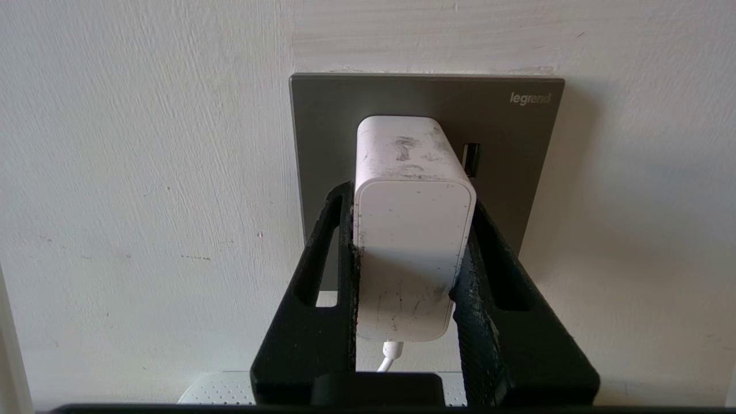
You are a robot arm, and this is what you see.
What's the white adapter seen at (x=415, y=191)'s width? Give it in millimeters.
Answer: about 28 mm
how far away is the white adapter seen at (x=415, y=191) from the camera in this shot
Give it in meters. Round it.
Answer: about 0.09 m
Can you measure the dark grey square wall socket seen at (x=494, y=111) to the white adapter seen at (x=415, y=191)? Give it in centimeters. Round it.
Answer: about 5 cm
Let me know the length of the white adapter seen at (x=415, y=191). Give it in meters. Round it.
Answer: about 0.07 m
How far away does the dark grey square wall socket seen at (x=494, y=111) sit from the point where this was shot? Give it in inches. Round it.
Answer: about 5 in
